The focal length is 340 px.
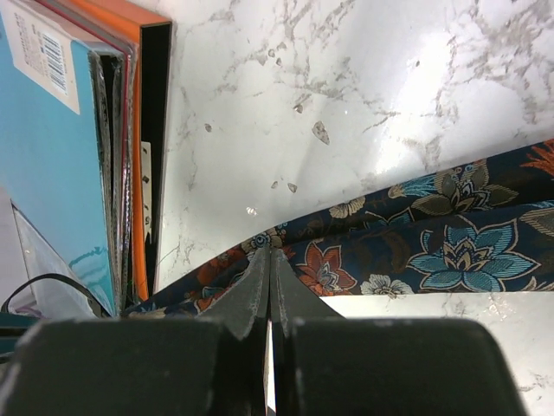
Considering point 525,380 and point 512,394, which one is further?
point 525,380

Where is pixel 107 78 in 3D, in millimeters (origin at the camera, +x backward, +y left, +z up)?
(-177, 88, 69)

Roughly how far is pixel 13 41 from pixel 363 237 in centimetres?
24.0

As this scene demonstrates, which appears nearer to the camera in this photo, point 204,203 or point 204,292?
point 204,292

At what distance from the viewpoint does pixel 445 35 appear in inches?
4.49

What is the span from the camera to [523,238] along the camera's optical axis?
0.11m

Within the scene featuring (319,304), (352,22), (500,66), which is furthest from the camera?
(352,22)

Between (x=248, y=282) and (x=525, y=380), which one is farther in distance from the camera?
(x=525, y=380)

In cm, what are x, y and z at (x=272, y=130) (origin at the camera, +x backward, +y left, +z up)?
(-17.1, 0.2, 4.0)

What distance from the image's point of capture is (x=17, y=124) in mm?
268

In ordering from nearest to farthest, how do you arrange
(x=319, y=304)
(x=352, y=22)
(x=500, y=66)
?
(x=319, y=304) < (x=500, y=66) < (x=352, y=22)

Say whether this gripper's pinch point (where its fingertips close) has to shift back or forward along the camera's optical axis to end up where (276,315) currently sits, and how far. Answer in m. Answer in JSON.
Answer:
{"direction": "back", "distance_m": 0.070}

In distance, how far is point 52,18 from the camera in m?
0.19

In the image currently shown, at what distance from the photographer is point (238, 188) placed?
0.20m

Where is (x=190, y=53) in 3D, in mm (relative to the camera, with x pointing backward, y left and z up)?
(-186, 47, 86)

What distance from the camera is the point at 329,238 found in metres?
0.16

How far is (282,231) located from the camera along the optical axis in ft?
0.59

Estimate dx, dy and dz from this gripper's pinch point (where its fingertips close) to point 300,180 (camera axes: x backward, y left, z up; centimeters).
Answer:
(-2.2, -1.5, 3.5)

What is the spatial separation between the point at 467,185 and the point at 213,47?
0.14 metres

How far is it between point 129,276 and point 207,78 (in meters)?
0.18

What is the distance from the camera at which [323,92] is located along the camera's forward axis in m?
0.15

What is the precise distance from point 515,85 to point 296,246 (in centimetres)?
10.9

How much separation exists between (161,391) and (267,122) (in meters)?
0.15

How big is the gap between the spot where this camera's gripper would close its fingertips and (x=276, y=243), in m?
0.03

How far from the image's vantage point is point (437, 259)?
0.12 m

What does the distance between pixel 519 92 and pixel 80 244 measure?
0.31m

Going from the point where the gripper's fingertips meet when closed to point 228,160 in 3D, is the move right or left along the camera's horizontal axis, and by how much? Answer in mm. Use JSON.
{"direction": "left", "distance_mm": 26}
